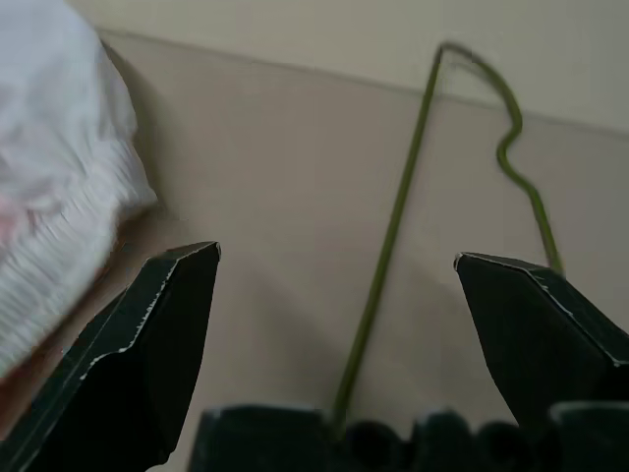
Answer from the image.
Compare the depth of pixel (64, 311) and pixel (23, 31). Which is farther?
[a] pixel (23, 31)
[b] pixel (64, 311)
a
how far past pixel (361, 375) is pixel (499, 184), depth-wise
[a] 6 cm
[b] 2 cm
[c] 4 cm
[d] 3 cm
c
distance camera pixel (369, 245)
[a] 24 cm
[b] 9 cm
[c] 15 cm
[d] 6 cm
c
